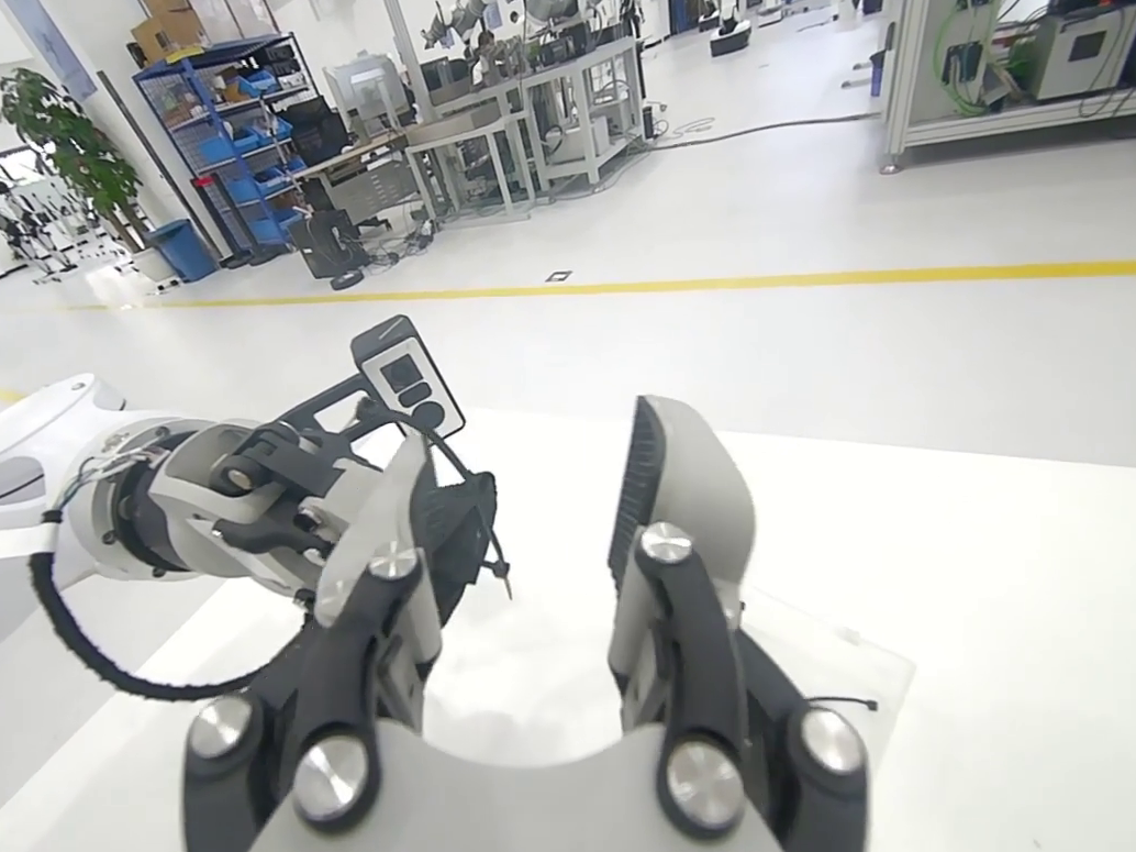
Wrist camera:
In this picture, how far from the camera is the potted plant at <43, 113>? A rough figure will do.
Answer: 3.90 metres.
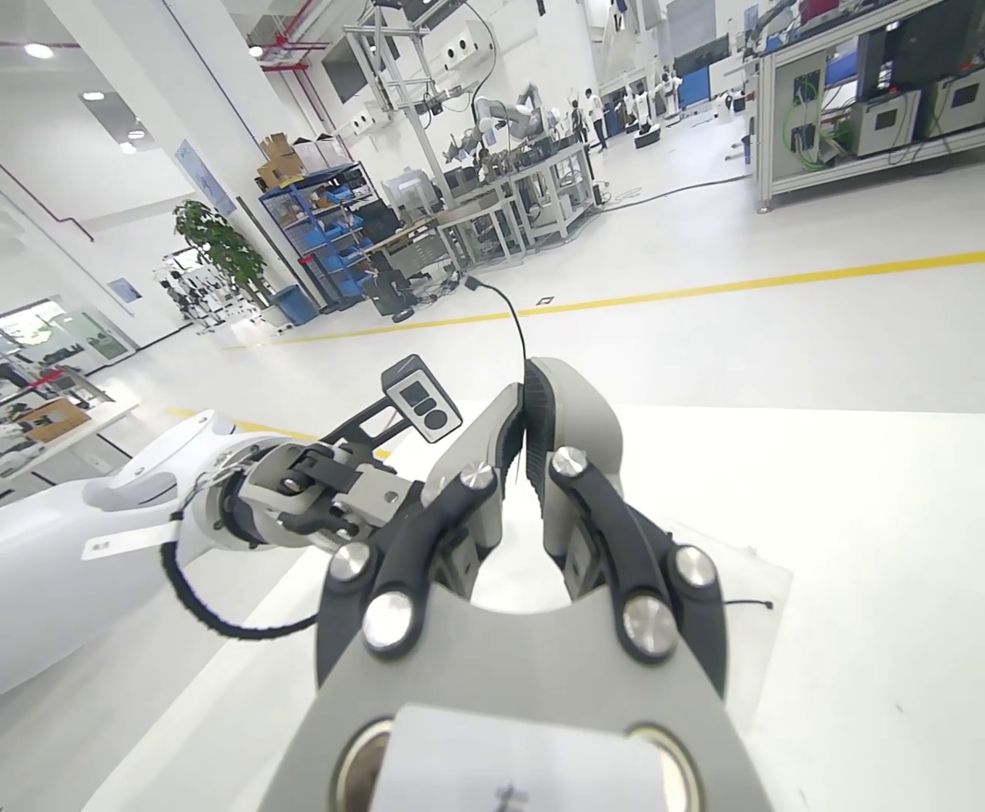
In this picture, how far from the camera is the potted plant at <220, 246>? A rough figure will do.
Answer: 4.30 metres.
